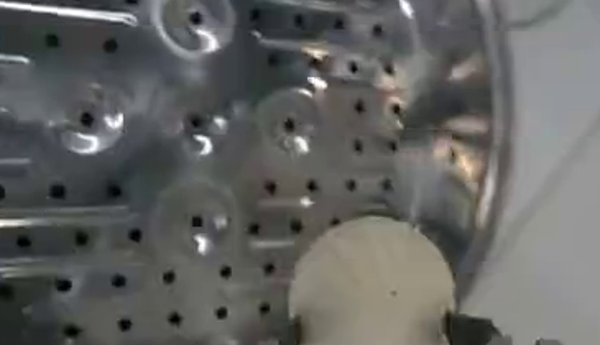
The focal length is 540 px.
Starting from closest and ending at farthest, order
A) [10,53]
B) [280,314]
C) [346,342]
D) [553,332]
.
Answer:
1. [346,342]
2. [10,53]
3. [280,314]
4. [553,332]

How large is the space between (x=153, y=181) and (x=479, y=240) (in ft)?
0.557

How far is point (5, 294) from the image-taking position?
0.262 meters

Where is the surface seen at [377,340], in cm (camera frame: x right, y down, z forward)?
(2.9, 6.3, 19.7)

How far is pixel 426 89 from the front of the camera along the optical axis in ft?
1.018

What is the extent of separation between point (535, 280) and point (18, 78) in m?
0.446

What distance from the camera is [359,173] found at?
318 mm

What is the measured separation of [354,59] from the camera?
1.031ft

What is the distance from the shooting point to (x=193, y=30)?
286mm

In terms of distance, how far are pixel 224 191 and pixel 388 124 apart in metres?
0.105

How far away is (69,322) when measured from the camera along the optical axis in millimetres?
270

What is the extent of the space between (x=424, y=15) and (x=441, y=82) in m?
0.039

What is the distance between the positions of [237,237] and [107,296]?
7.2 cm

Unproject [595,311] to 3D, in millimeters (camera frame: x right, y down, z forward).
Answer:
(255, 119, 433)

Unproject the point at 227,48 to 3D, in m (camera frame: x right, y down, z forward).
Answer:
(-0.037, -0.065, 0.292)

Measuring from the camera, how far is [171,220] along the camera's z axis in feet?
0.939

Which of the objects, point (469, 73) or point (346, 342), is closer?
point (346, 342)

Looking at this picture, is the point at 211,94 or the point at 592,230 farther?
the point at 592,230

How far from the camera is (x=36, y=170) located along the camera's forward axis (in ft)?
0.870

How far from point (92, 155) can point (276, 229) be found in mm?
102

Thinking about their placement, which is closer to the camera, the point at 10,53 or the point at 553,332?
the point at 10,53

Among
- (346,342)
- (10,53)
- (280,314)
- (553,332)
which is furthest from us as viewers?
(553,332)

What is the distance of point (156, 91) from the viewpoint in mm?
282
